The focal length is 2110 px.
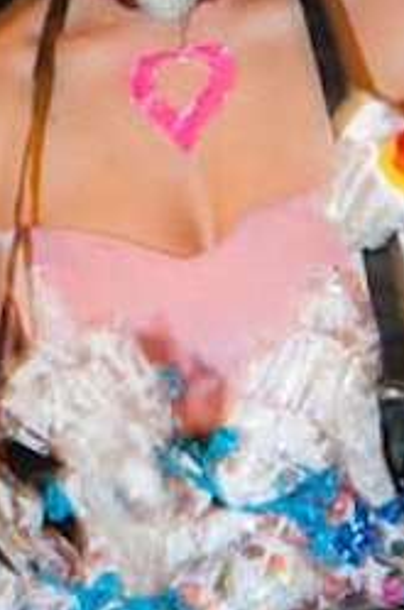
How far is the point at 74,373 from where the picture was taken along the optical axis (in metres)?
1.11

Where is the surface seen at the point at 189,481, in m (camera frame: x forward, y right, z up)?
(1.14, -0.01, -0.09)

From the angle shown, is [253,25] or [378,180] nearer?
[378,180]

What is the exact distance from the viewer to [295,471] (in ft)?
3.72

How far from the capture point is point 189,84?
4.61 ft

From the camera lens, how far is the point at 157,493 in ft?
3.69

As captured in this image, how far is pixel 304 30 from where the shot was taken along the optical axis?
1388 mm

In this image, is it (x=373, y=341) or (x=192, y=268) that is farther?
(x=192, y=268)

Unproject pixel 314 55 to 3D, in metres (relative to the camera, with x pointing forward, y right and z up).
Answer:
(1.32, 0.07, 0.16)

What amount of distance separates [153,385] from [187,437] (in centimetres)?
7

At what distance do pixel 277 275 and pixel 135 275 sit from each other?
0.09 metres

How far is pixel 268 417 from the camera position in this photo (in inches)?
44.2

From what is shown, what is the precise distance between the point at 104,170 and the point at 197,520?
1.09ft

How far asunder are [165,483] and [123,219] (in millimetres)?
304

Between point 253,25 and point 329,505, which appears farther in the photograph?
point 253,25

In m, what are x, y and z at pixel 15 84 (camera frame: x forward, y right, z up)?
(1.45, -0.13, 0.15)

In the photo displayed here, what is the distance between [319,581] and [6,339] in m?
0.25

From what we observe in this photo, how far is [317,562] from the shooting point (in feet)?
3.79

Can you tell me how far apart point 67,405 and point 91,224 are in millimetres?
310

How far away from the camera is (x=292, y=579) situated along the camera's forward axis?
3.75 ft

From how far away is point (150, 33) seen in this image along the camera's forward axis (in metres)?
1.40
